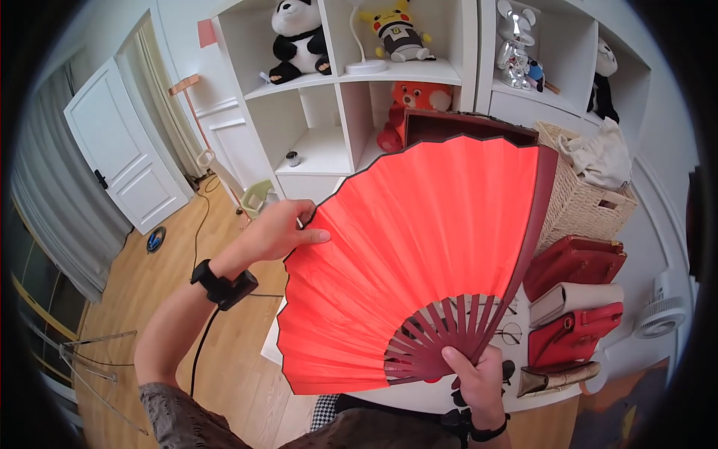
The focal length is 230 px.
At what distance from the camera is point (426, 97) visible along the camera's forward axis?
0.629 m

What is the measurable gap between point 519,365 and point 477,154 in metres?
0.455

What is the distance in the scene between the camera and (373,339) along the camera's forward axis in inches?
10.96

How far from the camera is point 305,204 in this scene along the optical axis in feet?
1.021

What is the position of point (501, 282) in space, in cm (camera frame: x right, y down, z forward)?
(16.5, 6.6, 21.8)

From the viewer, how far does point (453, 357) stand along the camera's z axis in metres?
0.225

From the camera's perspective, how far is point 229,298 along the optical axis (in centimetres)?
26.5

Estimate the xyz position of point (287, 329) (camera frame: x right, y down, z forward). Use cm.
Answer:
(-11.4, 17.6, 34.2)

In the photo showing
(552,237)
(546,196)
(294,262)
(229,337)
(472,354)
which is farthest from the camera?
(229,337)

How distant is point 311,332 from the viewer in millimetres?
319

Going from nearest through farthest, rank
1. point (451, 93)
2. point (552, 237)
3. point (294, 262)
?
1. point (294, 262)
2. point (552, 237)
3. point (451, 93)

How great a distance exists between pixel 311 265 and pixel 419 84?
642 millimetres

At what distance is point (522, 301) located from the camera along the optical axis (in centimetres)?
42.8

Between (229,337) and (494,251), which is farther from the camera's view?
(229,337)

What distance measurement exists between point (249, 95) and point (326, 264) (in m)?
0.668

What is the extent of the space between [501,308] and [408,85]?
69.5 cm

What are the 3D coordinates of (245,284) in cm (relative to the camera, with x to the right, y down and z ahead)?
(-15.3, 8.3, 28.2)

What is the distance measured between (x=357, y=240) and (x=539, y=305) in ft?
1.497

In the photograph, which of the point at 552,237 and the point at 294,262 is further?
the point at 552,237

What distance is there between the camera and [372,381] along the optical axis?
11.00 inches

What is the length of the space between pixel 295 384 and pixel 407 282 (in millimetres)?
287

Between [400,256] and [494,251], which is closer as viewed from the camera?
[494,251]

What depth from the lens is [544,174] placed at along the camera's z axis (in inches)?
7.91
